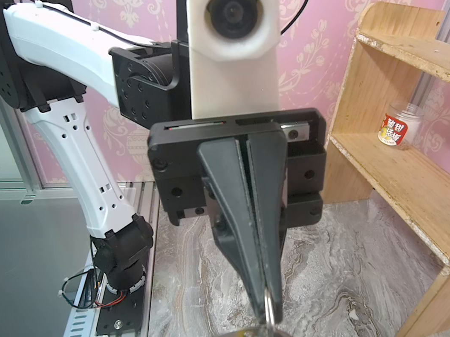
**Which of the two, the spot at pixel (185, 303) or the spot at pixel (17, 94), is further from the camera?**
The spot at pixel (185, 303).

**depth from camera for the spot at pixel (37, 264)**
617 mm.

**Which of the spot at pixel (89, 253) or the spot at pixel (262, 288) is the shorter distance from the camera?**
The spot at pixel (262, 288).

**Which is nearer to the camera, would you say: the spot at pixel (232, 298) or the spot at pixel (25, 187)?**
The spot at pixel (232, 298).

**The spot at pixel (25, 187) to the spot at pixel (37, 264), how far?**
264 mm.

